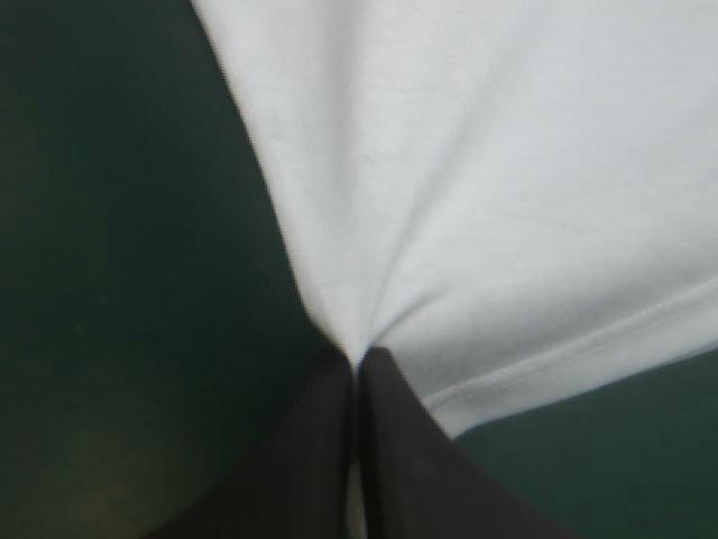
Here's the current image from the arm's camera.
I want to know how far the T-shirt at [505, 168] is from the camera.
I'd estimate 0.206 m.
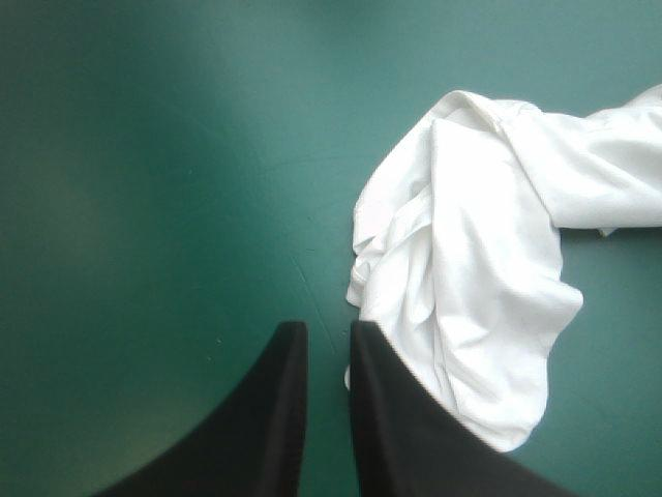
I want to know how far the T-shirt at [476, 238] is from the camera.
I'd estimate 0.325 m.
